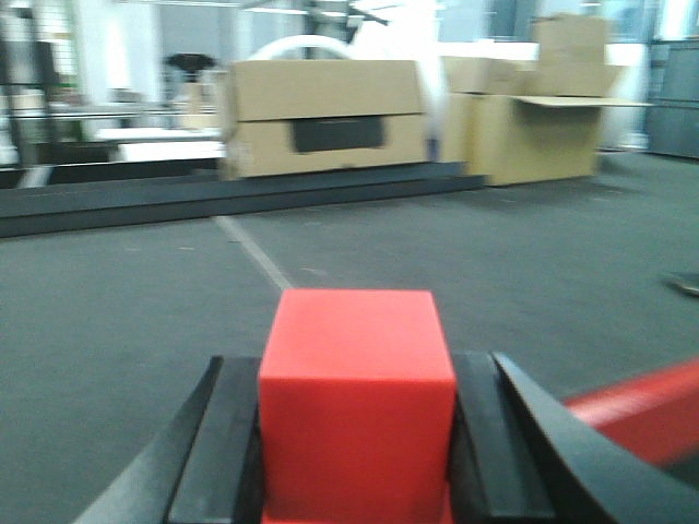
I'd like the distance from the camera to the cardboard box at (329, 115). I need it in centimetres. Reply in plain English. (Use "null" if it's out of view.) From where the picture was taken, the cardboard box at (329, 115) is about 134.0 cm away.
If I'm looking through this camera, how far away is pixel (255, 270)? I need it in centimetres. Reply in plain English. Pixel (255, 270) has a depth from the camera of 92.3 cm.
